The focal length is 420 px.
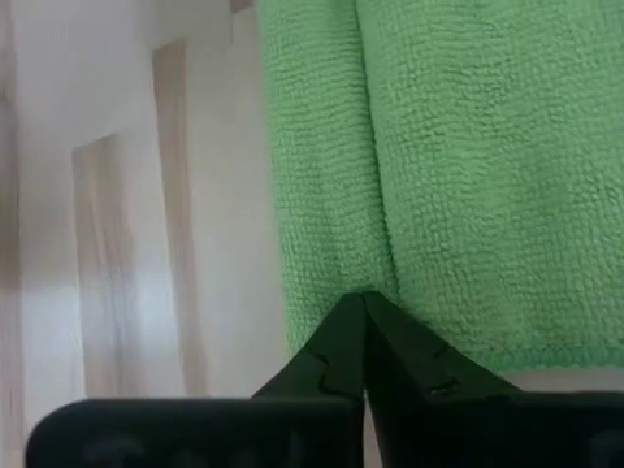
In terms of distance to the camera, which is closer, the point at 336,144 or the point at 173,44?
the point at 336,144

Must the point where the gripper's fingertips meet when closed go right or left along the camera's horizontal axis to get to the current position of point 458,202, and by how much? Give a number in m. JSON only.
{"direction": "right", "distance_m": 0.023}

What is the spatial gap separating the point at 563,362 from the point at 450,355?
3.9 centimetres

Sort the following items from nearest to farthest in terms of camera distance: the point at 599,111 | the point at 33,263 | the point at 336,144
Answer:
the point at 599,111, the point at 336,144, the point at 33,263

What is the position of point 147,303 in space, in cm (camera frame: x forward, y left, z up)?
(14.2, 5.5, -2.3)

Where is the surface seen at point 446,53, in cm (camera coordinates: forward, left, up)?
(10.4, -3.3, 4.4)

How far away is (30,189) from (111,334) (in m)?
0.073

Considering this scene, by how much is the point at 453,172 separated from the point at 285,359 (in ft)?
0.223

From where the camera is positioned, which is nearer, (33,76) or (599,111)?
(599,111)

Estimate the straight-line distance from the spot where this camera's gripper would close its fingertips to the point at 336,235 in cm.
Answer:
2.0

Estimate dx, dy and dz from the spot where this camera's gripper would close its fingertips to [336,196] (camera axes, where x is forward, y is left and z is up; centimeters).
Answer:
(0.3, 0.6, 2.9)

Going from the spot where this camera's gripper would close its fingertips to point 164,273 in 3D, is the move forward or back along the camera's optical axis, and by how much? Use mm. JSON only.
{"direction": "forward", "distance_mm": 31}

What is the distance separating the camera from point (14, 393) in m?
0.163

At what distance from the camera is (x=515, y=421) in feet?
0.125

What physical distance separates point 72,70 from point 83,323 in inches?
3.89

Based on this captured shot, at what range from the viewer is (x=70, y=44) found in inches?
6.68

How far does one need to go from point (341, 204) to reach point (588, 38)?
6.8 centimetres

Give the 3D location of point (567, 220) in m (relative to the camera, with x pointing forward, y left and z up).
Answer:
(0.093, -0.057, 0.003)

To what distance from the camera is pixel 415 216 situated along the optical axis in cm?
10.4

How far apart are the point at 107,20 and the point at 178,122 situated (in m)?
0.059

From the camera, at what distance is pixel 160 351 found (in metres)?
0.137

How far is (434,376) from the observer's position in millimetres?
63

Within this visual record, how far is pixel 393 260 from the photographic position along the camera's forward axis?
10.8 cm

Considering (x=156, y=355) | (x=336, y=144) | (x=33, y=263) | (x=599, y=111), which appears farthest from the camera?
(x=33, y=263)

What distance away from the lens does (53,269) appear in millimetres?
161

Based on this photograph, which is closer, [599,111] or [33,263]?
[599,111]

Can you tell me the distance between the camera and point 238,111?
0.443 feet
